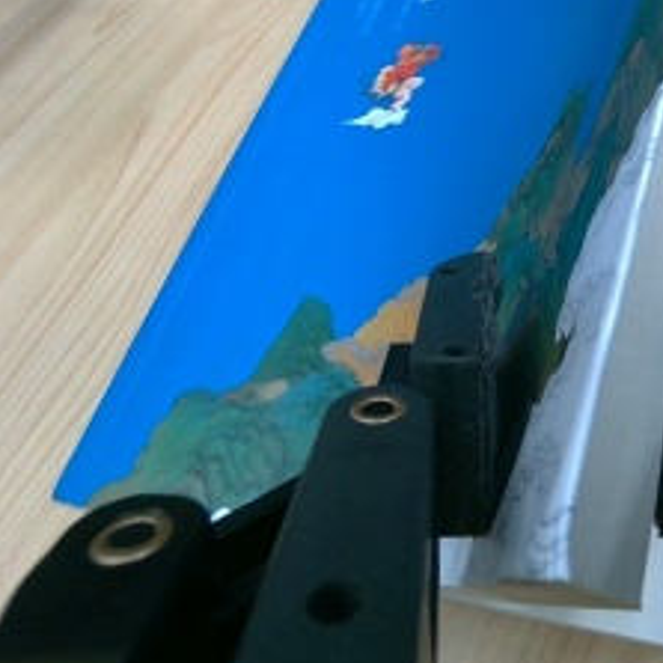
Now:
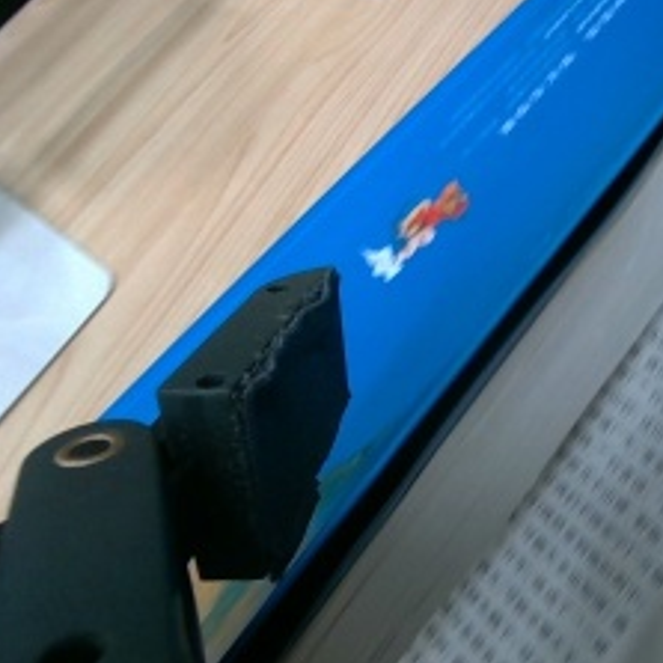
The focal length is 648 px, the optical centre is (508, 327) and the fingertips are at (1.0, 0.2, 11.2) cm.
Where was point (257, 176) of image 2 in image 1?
[161, 153]
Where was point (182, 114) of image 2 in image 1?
[54, 105]
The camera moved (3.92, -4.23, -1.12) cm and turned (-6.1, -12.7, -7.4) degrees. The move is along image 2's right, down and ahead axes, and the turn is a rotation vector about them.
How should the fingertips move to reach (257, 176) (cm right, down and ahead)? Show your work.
In image 1: (161, 153)
Lens distortion: small
Corrected for the turn = (161, 153) rotated by (6.1, 12.7, 7.4) degrees = (347, 62)
Shift in y = 62 - 176 = -114 px
Pixels from centre = 62 - 327 = -265 px
Depth = (focal length * move down - pixels from centre * move ahead) / shift = (648 * (-4.23) - (-265) * (-1.12)) / (-114) = (-2741.04 - 296.8) / (-114) = -3037.84 / (-114) = 26.6 cm
Right of the camera = (x - centre x) * depth / focal length = (257 - 508) * 26.6 / 648 = -10.3 cm
Down from the camera = (y - centre y) * depth / focal length = (176 - 327) * 26.6 / 648 = -6.2 cm
Offset = (right, down, depth) - fingertips = (-10.3, -6.2, 26.6) - (1.0, 0.2, 11.2) = (-11.3, -6.4, 15.4) cm
If I closed now, would that point be between the fingertips? no
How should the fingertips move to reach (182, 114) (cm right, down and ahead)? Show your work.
In image 1: (54, 105)
Lens distortion: small
Corrected for the turn = (54, 105) rotated by (6.1, 12.7, 7.4) degrees = (260, 11)
Shift in y = 11 - 114 = -103 px
Pixels from centre = 11 - 327 = -316 px
Depth = (focal length * move down - pixels from centre * move ahead) / shift = (648 * (-4.23) - (-316) * (-1.12)) / (-103) = (-2741.04 - 353.92) / (-103) = -3094.96 / (-103) = 30.0 cm
Right of the camera ≈ -15.2 cm
Down from the camera ≈ -10.0 cm
Offset = (right, down, depth) - fingertips = (-15.2, -10.0, 30.0) - (1.0, 0.2, 11.2) = (-16.2, -10.2, 18.8) cm
If I closed now, would that point be between the fingertips? no
